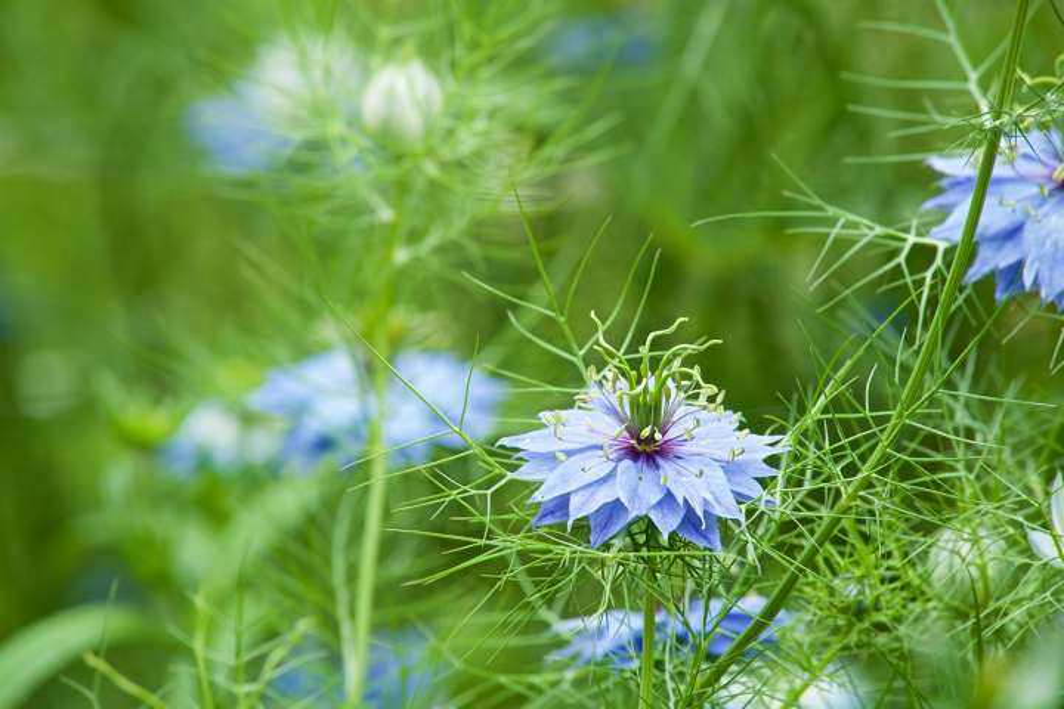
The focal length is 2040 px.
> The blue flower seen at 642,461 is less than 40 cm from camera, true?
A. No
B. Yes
B.
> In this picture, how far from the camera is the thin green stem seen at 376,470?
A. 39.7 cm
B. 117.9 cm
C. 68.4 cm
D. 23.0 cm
A.
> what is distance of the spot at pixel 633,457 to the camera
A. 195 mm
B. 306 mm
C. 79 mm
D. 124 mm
B.
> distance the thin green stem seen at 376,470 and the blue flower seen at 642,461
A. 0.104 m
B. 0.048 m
A.
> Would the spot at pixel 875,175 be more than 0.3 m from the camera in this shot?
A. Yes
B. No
A.
